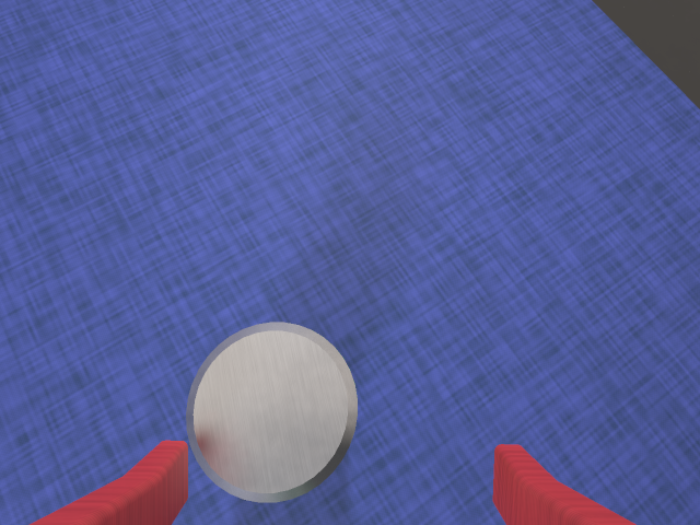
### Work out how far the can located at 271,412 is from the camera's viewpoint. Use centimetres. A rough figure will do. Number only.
15

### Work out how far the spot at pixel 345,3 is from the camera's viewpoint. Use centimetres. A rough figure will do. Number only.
37

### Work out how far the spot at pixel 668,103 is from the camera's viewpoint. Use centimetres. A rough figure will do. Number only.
35

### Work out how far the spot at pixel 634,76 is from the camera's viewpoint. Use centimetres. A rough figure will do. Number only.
36

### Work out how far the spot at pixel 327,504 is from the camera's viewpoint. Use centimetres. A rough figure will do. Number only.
25

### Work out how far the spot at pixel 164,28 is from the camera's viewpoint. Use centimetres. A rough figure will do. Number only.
35

